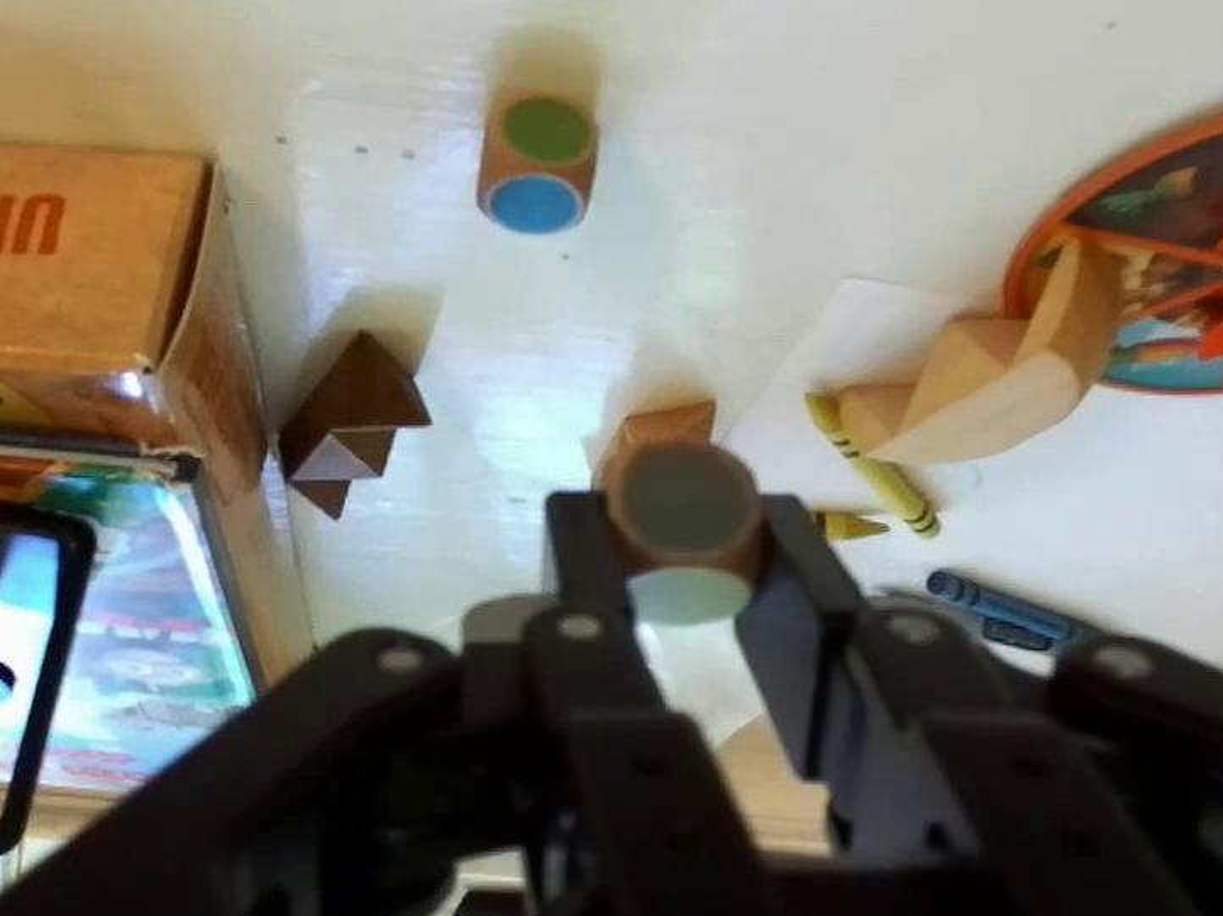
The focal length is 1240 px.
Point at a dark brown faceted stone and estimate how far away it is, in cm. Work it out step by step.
Position in the image: (359, 422)
Endpoints: (311, 388), (386, 461)
Apparent span = √((386 − 311)² + (461 − 388)²) = 105 px
Physical span ≈ 2.7 cm
Distance from the camera = focal length × physical span / apparent span = 1240 × 2.7 / 105 = 31.9 cm
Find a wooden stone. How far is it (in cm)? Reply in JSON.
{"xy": [685, 500], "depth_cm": 15.9}
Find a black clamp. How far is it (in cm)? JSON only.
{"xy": [68, 627], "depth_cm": 25.7}
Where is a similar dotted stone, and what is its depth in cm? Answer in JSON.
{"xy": [539, 160], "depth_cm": 22.0}
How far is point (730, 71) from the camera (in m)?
0.222
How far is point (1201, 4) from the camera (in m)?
0.202
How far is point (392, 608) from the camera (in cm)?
45.9
